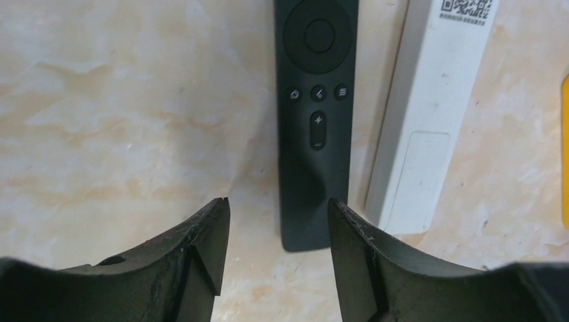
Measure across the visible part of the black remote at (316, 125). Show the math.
Actual size ≈ 3.7 cm
Edge pixels: (278, 125), (351, 125)
Size in the image = 351 - 278 = 73 px
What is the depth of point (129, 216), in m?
0.15
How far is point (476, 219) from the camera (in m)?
0.21
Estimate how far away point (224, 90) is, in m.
0.14
